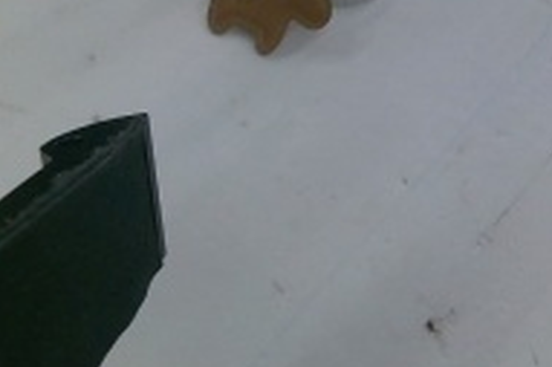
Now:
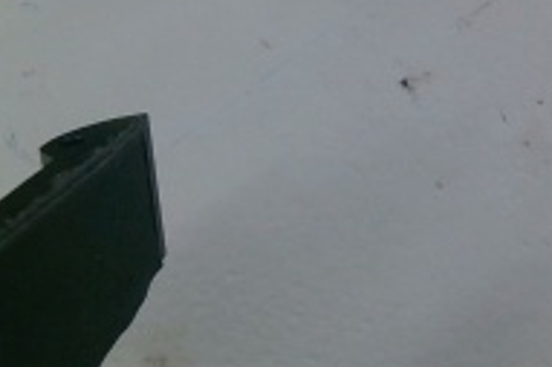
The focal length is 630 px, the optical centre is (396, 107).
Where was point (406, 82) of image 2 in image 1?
[431, 324]
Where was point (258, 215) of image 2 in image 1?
out of view
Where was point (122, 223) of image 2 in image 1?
on the gripper
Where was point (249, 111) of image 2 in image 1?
out of view
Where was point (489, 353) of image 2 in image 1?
out of view
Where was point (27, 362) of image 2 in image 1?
on the gripper
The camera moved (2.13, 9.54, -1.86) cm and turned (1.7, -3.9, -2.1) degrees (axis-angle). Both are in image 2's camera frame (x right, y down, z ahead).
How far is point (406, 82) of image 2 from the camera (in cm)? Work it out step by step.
In image 1: (431, 324)
Lens distortion: small
Corrected for the turn = (431, 324) rotated by (-1.7, 3.9, 2.1) degrees = (466, 348)
Parallax in y = 348 − 82 = 266 px
Pixels from centre = 348 − 107 = 241 px
Depth = (focal length × move down − pixels from centre × move ahead) / parallax = (630 × 9.54 − 241 × (-1.86)) / 266 = (6010.2 − (-448.26)) / 266 = 6458.46 / 266 = 24.3 cm
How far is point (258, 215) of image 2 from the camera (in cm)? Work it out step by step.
In image 1: out of view, so can't triangulate
Depth by eye ≈ 20.7 cm
